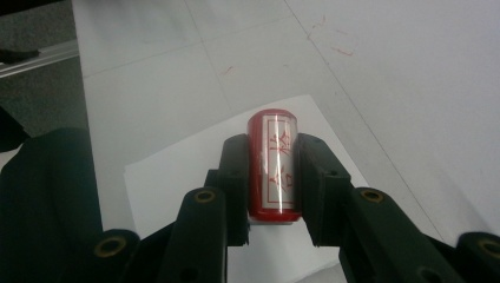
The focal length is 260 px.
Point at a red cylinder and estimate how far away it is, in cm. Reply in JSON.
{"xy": [272, 208], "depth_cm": 8.5}
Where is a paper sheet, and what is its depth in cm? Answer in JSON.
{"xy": [280, 258], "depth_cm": 14.2}
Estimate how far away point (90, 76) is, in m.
0.21
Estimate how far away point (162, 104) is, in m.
0.20
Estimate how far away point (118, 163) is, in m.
0.18
